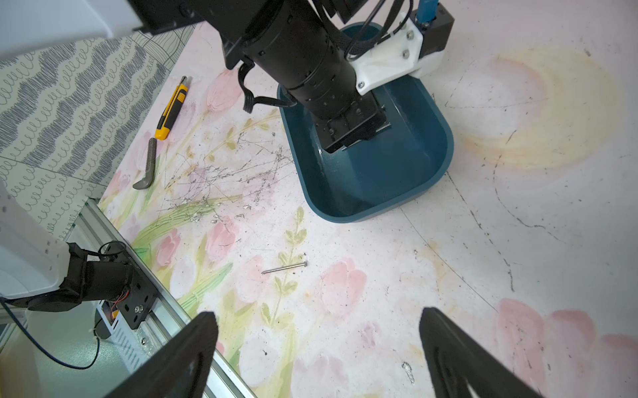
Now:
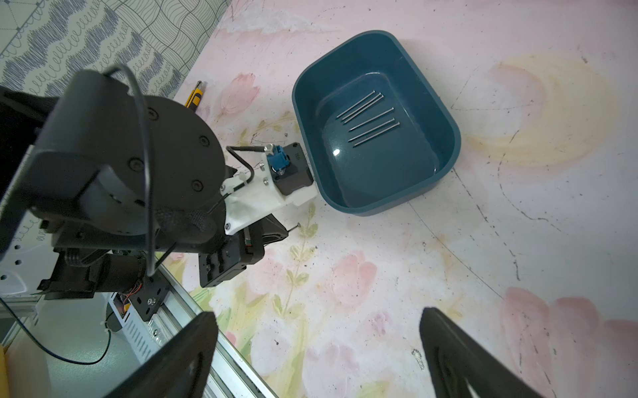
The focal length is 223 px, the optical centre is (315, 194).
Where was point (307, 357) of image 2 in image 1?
[296, 368]
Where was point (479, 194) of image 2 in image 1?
[473, 199]
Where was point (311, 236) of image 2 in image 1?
[299, 243]
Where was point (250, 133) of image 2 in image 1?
[237, 132]
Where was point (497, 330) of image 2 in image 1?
[489, 344]
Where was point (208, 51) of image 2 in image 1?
[193, 43]
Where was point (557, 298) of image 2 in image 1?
[552, 310]
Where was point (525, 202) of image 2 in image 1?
[521, 208]
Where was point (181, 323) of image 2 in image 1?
[170, 331]
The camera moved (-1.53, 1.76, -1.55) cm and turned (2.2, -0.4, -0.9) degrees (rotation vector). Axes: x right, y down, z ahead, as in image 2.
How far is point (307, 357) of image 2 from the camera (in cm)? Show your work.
Match in image 1: (296, 368)
Lens distortion: small, but non-square pixels can throw off triangulation
Estimated depth ≈ 28.5 cm
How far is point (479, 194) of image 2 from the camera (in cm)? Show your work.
Match in image 1: (473, 199)
Lens distortion: small
Corrected for the turn = (473, 199) rotated by (-2.2, 0.4, 0.9) degrees = (475, 210)
Parallax in y = 210 - 194 = 16 px
Pixels from centre = 210 - 194 = 16 px
Depth = (focal length · move down - pixels from centre · move ahead) / parallax = (223 · 1.76 - 16 · (-1.55)) / 16 = (392.48 - (-24.8)) / 16 = 417.28 / 16 = 26.1 cm
